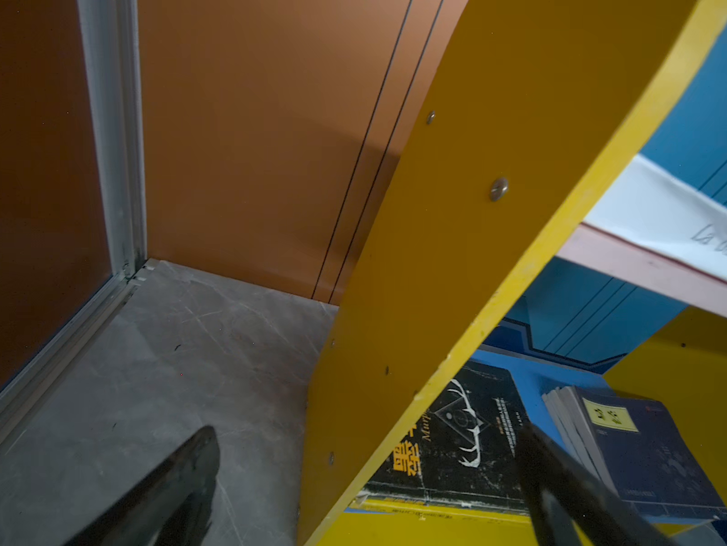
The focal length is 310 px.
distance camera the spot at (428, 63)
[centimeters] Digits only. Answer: 42.2
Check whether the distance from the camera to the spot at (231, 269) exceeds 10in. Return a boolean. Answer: True
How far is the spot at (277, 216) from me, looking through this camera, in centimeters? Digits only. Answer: 54.9
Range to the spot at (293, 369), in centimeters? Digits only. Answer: 50.2
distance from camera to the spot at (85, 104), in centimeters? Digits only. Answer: 38.3
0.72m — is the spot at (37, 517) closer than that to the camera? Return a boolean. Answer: True
